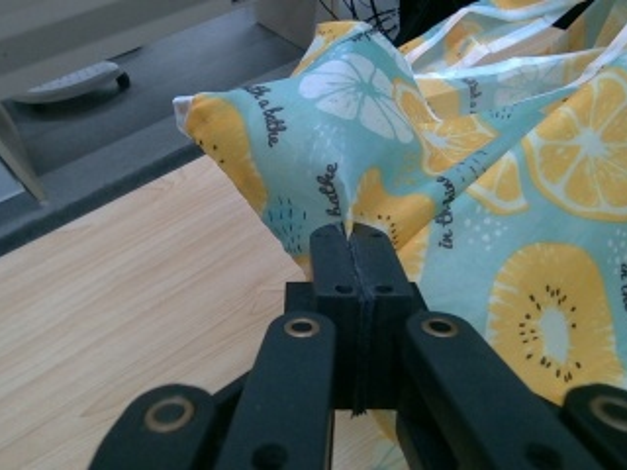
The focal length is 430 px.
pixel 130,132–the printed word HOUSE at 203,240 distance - Not in frame.
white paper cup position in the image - Not in this picture.
the cloth at 512,196 z-depth - 14.4 centimeters.
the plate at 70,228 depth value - Not visible.
estimated depth of pixel 75,237 - 37.1 centimeters.
